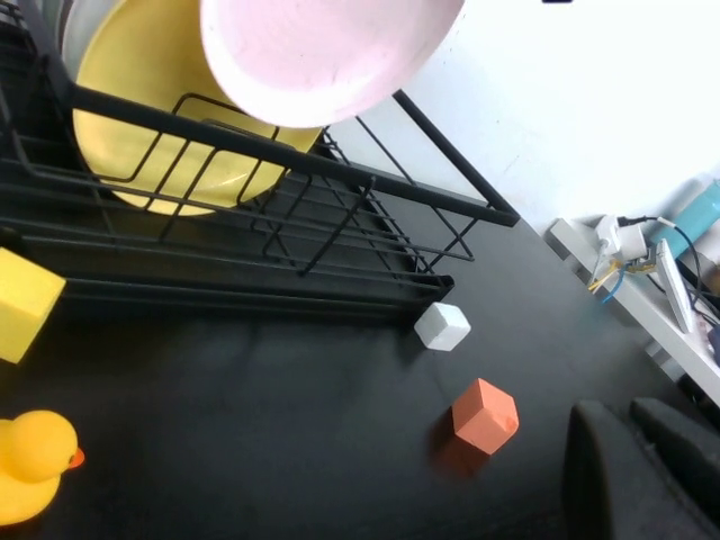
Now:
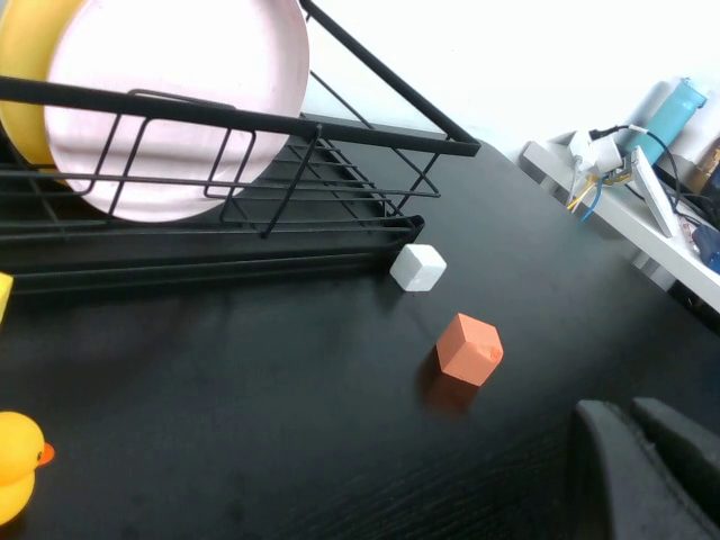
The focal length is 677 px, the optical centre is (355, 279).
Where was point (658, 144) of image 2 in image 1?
[684, 240]
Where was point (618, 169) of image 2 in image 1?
[642, 258]
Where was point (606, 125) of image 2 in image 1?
[634, 214]
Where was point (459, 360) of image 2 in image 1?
[474, 425]
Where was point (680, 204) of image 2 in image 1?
[698, 302]
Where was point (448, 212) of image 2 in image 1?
[475, 276]
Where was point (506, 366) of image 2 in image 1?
[519, 438]
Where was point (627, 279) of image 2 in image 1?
[639, 366]
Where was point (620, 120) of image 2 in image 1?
[648, 211]
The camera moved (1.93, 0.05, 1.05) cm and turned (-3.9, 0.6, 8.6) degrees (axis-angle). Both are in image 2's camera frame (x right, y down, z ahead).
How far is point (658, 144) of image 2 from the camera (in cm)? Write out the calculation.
In image 1: (684, 240)
Lens distortion: small
Corrected for the turn = (684, 240) rotated by (3.9, -0.6, -8.6) degrees = (665, 145)
Parallax in x = 665 - 658 = 7 px, too small to triangulate
Depth ≈ 151.4 cm
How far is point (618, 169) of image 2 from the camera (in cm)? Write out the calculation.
In image 1: (642, 258)
Lens distortion: small
Corrected for the turn = (642, 258) rotated by (3.9, -0.6, -8.6) degrees = (626, 170)
Parallax in x = 626 - 618 = 8 px, too small to triangulate
Depth ≈ 136.0 cm
